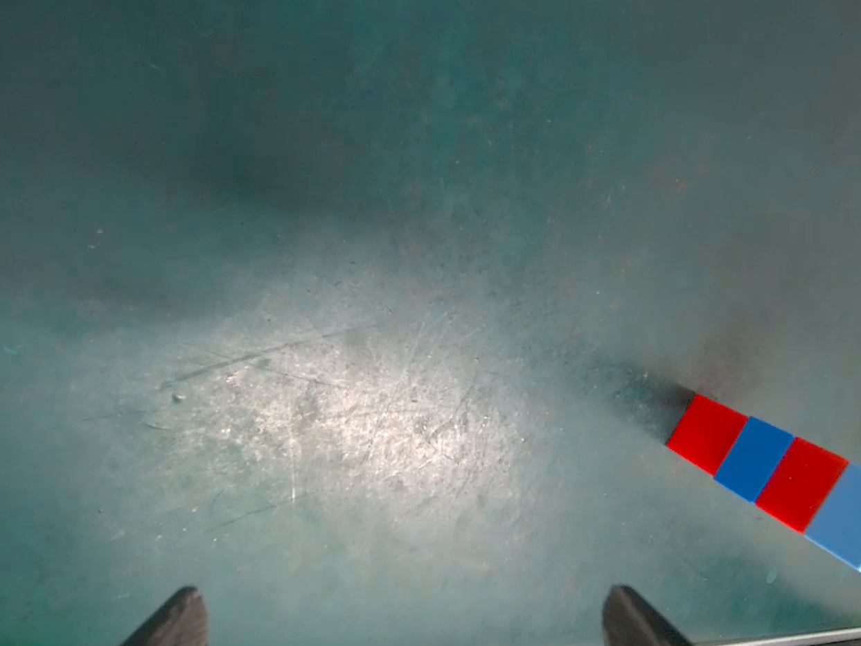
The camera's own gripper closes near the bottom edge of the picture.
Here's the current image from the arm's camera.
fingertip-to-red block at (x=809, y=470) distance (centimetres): 17.8
